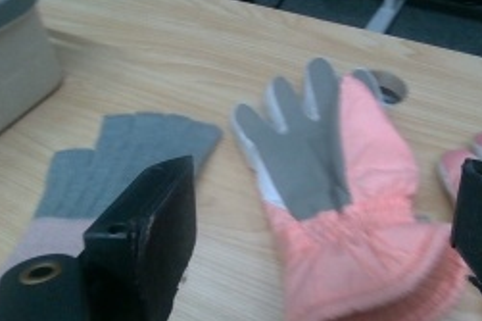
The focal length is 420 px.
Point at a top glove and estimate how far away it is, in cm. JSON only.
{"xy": [373, 266], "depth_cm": 19.6}
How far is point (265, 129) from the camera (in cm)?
28.9
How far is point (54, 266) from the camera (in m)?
0.066
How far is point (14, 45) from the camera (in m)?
0.301
